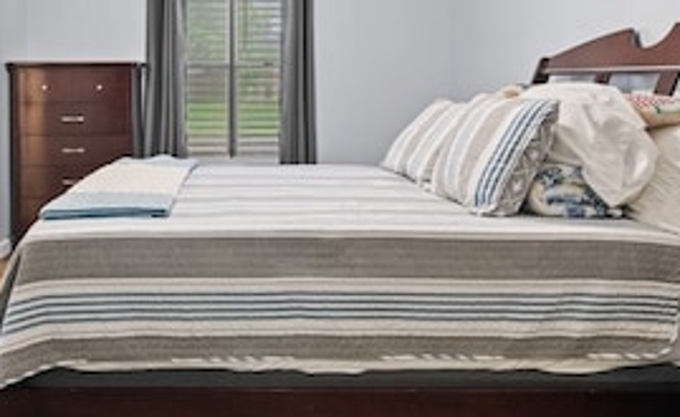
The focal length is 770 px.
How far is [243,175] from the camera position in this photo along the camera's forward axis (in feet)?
10.2

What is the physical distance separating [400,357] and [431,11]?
3.83m

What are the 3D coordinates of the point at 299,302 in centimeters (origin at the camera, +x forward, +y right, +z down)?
(195, -11, 23)

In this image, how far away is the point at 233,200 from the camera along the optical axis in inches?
94.9

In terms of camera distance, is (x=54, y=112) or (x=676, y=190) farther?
(x=54, y=112)

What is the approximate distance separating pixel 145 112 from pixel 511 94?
290 centimetres

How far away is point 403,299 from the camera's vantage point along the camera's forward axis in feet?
6.51

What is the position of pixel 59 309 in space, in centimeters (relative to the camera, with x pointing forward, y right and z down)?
(186, -70, 25)

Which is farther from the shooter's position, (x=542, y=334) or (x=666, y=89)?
(x=666, y=89)

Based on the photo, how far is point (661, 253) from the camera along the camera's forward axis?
207cm

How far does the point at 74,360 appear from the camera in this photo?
6.15 feet

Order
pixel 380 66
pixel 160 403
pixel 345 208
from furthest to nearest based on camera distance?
1. pixel 380 66
2. pixel 345 208
3. pixel 160 403

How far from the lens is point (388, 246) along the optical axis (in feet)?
6.51

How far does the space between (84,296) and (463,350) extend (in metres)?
0.95

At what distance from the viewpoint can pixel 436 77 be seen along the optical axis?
5.46m

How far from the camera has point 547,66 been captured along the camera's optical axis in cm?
368

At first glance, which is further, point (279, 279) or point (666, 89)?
point (666, 89)

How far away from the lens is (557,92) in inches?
100

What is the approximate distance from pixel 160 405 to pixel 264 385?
265 millimetres

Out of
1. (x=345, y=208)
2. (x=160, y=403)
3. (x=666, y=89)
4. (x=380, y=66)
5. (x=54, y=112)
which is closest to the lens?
(x=160, y=403)

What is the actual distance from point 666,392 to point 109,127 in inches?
138

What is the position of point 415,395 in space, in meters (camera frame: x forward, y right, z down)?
(2.02, 0.18, 0.46)

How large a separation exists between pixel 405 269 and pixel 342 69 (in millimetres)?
3568
